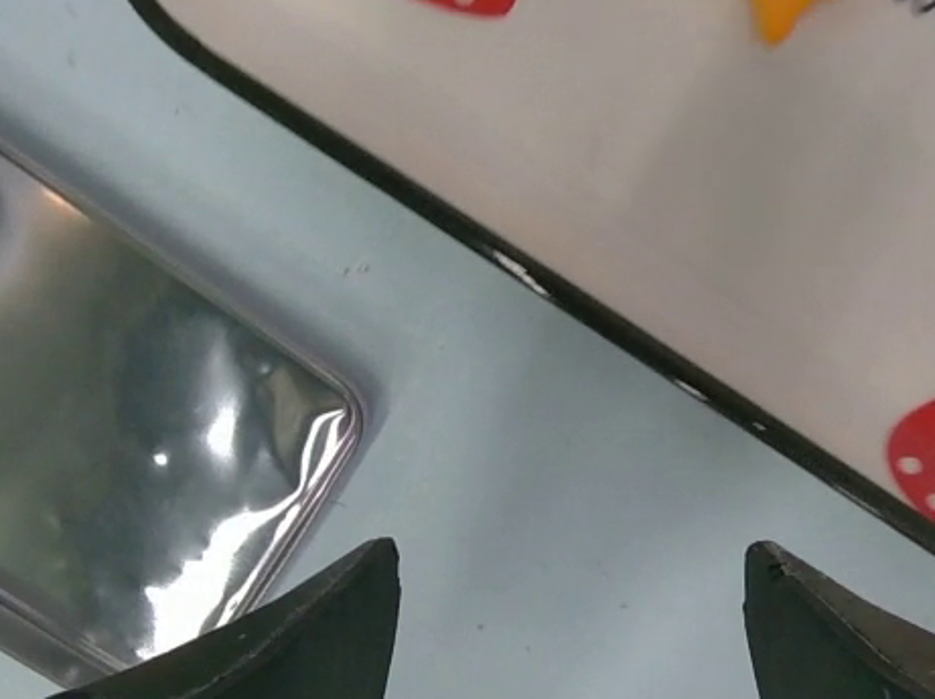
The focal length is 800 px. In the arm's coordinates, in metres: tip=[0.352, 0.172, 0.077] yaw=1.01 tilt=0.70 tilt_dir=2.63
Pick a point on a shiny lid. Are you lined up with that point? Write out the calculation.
Shiny lid: at (82, 363)
Spot straight below the gripper: (581, 487)
Error right in the image: about -0.131 m
Error up in the image: about 0.034 m
Image right, in the arm's axes = (cos(yaw), sin(yaw)) = (cos(1.01), sin(1.01)) = (0.532, 0.847)
Image up, in the arm's axes = (-sin(yaw), cos(yaw)) = (-0.847, 0.532)
Move = error right * image right + error up * image up = -0.131 * (0.532, 0.847) + 0.034 * (-0.847, 0.532) = (-0.098, -0.093) m
New position = tip + move = (0.352, 0.172) + (-0.098, -0.093) = (0.254, 0.079) m
Distance to move = sqrt((-0.098)^2 + (-0.093)^2) = 0.135 m
Lined up (within 0.02 m)? 0.135 >= 0.02, so no
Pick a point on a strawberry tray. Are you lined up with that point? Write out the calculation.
Strawberry tray: at (830, 260)
Spot straight below the gripper: (581, 487)
Error right in the image: about 0.061 m
Error up in the image: about 0.057 m
Image right, in the arm's axes = (cos(yaw), sin(yaw)) = (cos(1.01), sin(1.01)) = (0.532, 0.847)
Image up, in the arm's axes = (-sin(yaw), cos(yaw)) = (-0.847, 0.532)
Move = error right * image right + error up * image up = 0.061 * (0.532, 0.847) + 0.057 * (-0.847, 0.532) = (-0.016, 0.082) m
New position = tip + move = (0.352, 0.172) + (-0.016, 0.082) = (0.336, 0.254) m
Distance to move = sqrt((-0.016)^2 + 0.082^2) = 0.084 m
Lined up (within 0.02 m)? 0.084 >= 0.02, so no
